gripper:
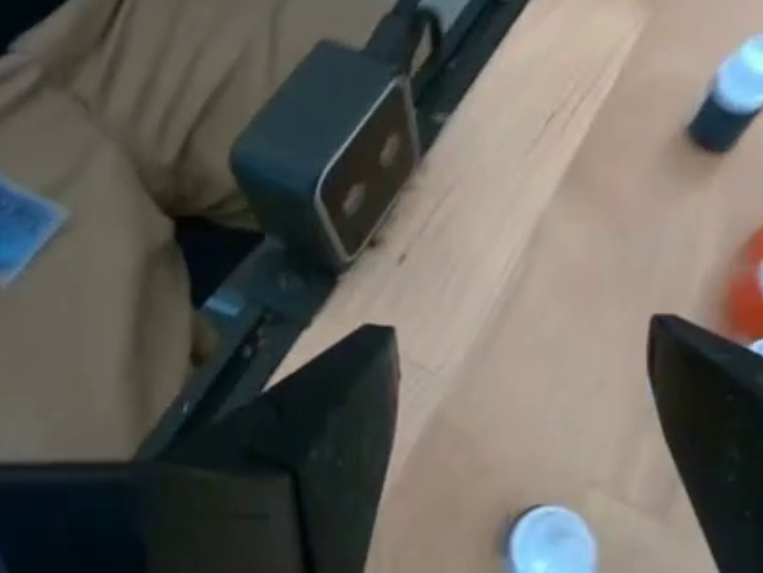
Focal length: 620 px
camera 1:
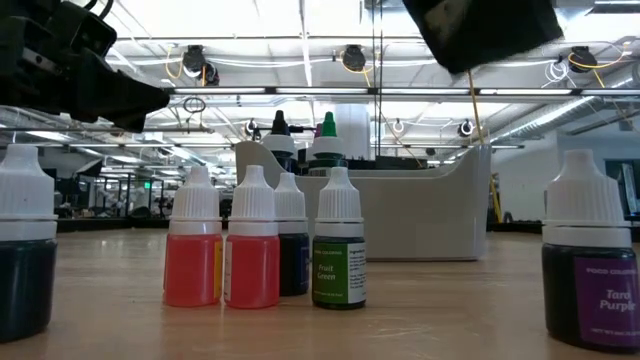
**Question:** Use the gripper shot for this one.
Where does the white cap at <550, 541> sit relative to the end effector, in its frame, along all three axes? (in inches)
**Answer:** I'd say 0.3 in to the right, 1.8 in down and 0.1 in back.

